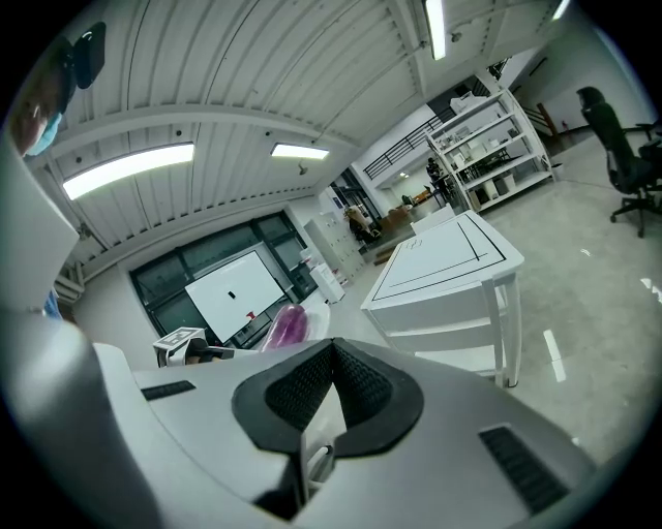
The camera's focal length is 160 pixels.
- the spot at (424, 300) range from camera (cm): 34.6
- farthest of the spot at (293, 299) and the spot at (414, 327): spot at (293, 299)
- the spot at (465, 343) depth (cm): 32.0
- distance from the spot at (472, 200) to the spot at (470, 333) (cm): 301.6
